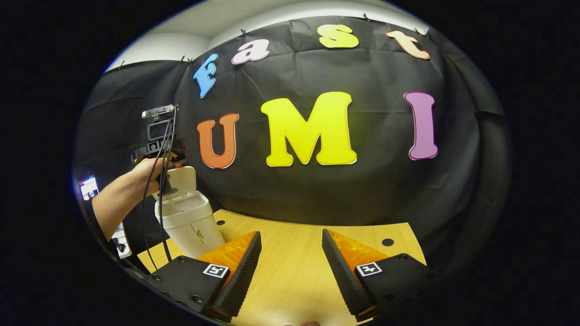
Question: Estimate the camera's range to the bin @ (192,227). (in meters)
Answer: 0.344 metres.

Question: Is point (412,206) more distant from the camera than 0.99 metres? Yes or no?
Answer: No.

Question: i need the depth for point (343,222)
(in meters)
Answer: 0.596 metres.

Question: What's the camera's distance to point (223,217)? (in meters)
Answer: 0.760 metres.

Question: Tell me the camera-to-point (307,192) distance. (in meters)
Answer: 0.583 metres.

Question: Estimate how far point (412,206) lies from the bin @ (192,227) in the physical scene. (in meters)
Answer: 0.848 metres.

